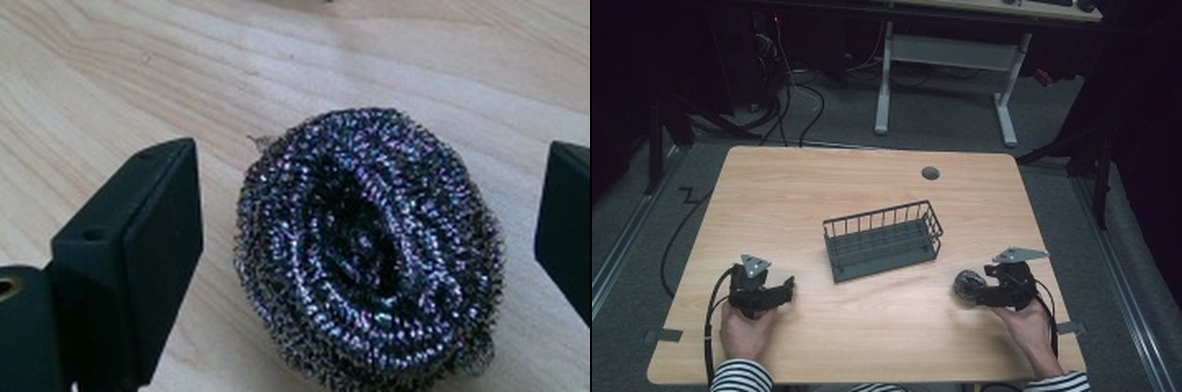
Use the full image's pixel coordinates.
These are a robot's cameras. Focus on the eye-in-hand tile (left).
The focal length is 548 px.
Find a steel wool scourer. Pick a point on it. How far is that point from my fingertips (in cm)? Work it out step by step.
Where the fingertips would meet: pixel (368, 189), depth: about 11.2 cm
Steel wool scourer: pixel (365, 252), depth: about 10.8 cm
Ahead = object depth - fingertip depth = 10.8 - 11.2 = -0.4 cm
Right of the fingertips: about -0.1 cm
Down from the fingertips: about 1.2 cm
Total distance = sqrt(ahead^2 + right^2 + down^2) = sqrt((-0.4)^2 + (-0.1)^2 + 1.2^2) = 1.3 cm
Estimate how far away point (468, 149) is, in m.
0.162
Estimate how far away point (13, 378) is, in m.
0.052
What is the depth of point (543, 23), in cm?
17.8
